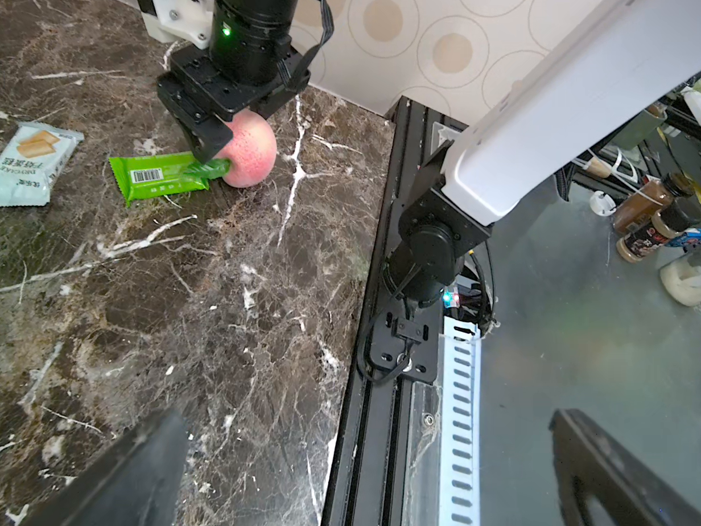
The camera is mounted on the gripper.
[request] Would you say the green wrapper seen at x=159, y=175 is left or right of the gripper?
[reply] left
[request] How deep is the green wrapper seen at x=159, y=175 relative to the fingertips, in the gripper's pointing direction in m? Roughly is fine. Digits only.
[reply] 0.29
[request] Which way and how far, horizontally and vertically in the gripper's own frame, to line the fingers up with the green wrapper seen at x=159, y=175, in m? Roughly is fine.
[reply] left: 0.20 / down: 0.05
